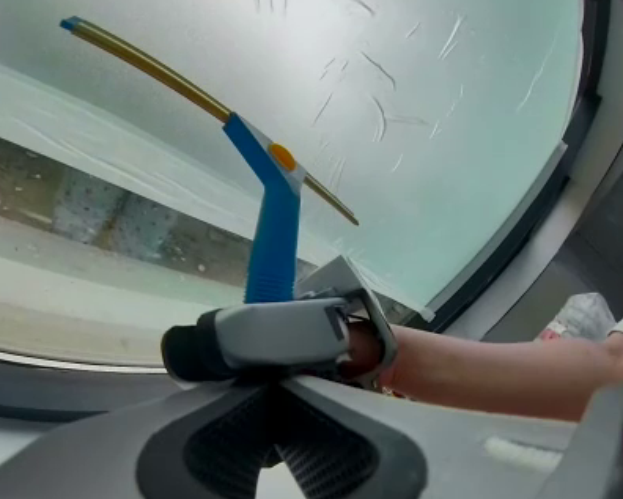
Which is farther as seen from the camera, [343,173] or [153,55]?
[343,173]

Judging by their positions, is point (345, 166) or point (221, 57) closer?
point (221, 57)

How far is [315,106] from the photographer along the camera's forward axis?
8.12 inches

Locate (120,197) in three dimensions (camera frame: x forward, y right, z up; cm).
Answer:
(19.7, -19.9, 5.8)

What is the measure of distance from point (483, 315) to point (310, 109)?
7.191 feet

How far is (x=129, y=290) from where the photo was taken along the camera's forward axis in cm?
45.0

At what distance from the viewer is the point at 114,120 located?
4.78 inches

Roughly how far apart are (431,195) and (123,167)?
48.4 centimetres

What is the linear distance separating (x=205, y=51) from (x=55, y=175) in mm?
179

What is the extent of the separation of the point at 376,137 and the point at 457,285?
1.119m

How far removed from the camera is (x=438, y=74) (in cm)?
25.7

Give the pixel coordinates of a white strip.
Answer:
(0,90)

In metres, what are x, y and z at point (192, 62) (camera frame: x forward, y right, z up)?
(0.129, -0.078, 0.136)

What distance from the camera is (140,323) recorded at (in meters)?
0.422

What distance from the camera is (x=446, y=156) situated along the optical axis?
0.383 metres

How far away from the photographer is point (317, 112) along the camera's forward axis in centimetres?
21.2

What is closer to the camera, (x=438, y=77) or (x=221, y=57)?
(x=221, y=57)

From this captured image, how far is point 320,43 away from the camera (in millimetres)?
168
